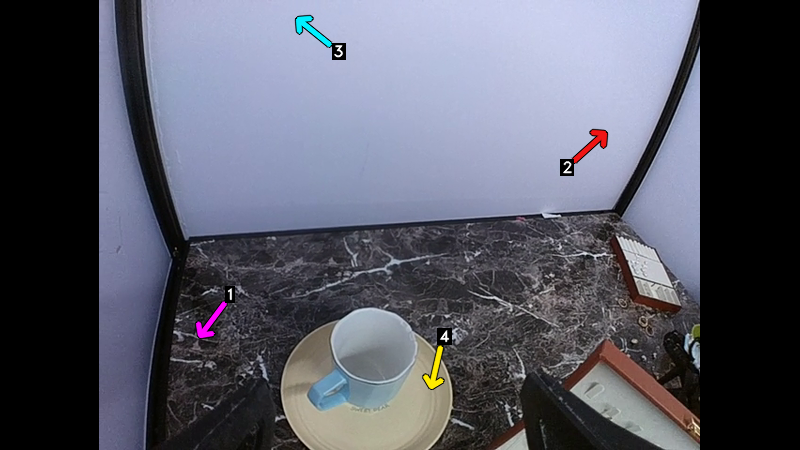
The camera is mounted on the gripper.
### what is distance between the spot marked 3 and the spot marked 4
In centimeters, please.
50.1

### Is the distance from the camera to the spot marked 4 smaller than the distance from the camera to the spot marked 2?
Yes.

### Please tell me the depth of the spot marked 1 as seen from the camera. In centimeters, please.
36.9

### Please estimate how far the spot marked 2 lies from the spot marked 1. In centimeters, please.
91.3

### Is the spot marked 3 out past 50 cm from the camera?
No.

